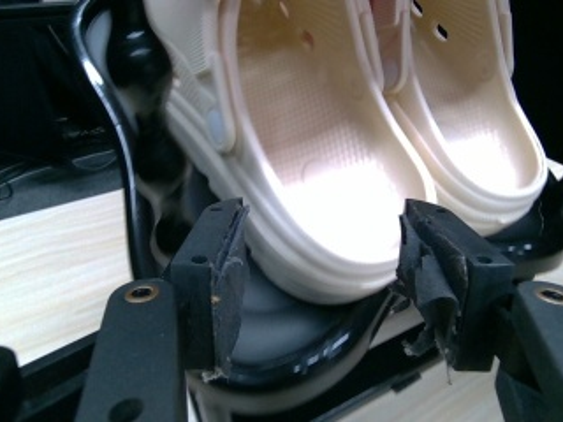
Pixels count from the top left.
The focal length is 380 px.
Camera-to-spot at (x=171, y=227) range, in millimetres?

103 mm

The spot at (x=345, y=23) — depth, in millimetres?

185 mm

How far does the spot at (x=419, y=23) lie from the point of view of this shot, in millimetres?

243 mm

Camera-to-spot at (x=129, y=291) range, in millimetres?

72 mm

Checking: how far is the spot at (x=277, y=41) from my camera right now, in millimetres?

210 mm

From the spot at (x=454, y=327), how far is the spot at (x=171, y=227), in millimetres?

73 mm

